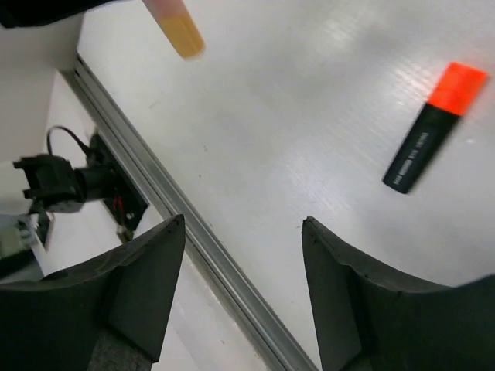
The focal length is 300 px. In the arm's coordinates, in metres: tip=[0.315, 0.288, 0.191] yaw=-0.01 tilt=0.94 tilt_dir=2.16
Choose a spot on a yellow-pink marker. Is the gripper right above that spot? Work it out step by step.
Yellow-pink marker: pixel (171, 15)
Where the gripper would land: (362, 184)
Error right in the picture ≈ -0.070 m
Error up in the picture ≈ 0.117 m
Picture right, in the arm's axes = (cos(yaw), sin(yaw)) = (cos(-0.01), sin(-0.01)) = (1.000, -0.010)
Picture up, in the arm's axes = (-sin(yaw), cos(yaw)) = (0.010, 1.000)
Move = error right × picture right + error up × picture up = -0.070 × (1.000, -0.010) + 0.117 × (0.010, 1.000) = (-0.069, 0.118) m
Goal = tip + move = (0.315, 0.288) + (-0.069, 0.118) = (0.246, 0.406) m
Distance to move = √((-0.069)² + 0.118²) = 0.137 m
Lined up (within 0.02 m)? 0.137 ≥ 0.02, so no
